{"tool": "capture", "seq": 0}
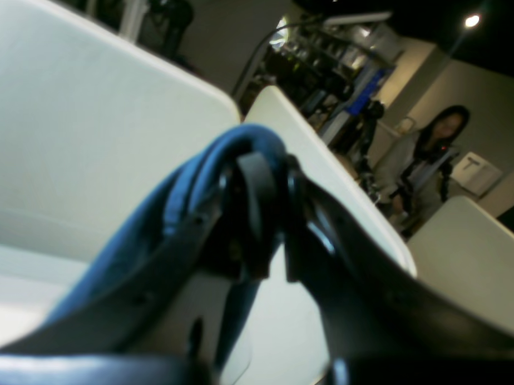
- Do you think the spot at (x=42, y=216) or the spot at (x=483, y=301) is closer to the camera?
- The spot at (x=42, y=216).
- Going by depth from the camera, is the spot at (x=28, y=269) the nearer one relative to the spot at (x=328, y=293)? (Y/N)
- N.
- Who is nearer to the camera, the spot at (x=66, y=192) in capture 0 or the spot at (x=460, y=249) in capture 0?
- The spot at (x=66, y=192) in capture 0.
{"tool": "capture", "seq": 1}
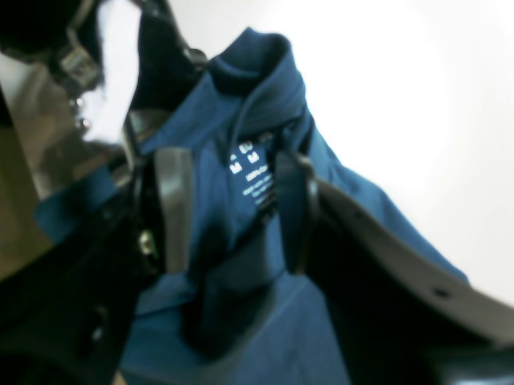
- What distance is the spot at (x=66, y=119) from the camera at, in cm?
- 19.0 cm.
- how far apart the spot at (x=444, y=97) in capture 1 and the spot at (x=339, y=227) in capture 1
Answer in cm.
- 18.9 cm.
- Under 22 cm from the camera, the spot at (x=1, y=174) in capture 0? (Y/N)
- N.
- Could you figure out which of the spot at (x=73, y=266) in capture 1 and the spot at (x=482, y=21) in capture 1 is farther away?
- The spot at (x=482, y=21) in capture 1.
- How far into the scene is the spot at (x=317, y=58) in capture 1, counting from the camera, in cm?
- 20.3 cm.
